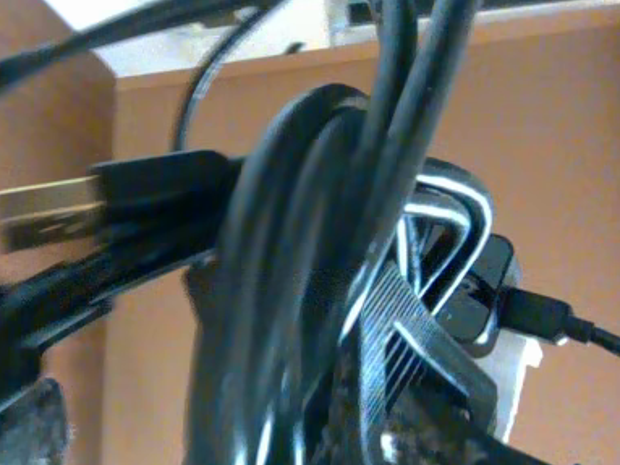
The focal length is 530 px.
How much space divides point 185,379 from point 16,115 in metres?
0.44

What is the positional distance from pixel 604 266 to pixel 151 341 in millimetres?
637

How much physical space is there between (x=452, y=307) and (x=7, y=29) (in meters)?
0.61

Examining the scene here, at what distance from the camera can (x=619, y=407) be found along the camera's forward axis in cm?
69.8

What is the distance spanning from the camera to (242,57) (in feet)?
2.75

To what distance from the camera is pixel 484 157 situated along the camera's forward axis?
77.7 centimetres

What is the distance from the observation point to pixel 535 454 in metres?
0.69

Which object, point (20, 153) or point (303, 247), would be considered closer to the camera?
point (303, 247)

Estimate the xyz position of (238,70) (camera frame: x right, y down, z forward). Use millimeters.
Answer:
(-120, -269, 862)

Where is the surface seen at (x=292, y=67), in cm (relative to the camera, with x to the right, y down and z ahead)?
(-3.1, -26.9, 85.5)

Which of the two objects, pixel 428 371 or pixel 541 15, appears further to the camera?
pixel 541 15

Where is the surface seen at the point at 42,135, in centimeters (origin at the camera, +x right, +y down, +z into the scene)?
(-34.7, -12.6, 64.2)

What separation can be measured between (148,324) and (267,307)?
0.76 m

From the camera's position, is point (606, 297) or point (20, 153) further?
point (606, 297)

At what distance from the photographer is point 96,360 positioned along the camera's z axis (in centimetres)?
75.8

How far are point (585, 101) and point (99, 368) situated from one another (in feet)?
2.62

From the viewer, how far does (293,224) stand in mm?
93

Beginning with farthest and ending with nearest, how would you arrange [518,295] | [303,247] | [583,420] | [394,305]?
[583,420] > [518,295] > [394,305] > [303,247]

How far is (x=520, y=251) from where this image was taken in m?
0.74

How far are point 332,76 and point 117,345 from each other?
543mm

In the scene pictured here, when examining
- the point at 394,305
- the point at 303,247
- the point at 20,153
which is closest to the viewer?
the point at 303,247

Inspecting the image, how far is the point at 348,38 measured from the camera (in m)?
0.85

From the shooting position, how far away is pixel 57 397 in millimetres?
86
